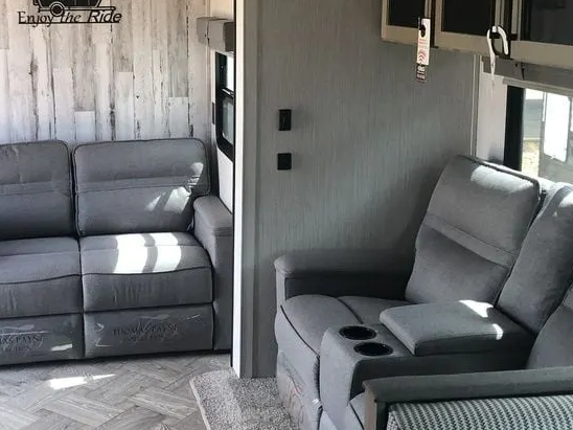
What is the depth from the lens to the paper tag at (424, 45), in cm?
320.3
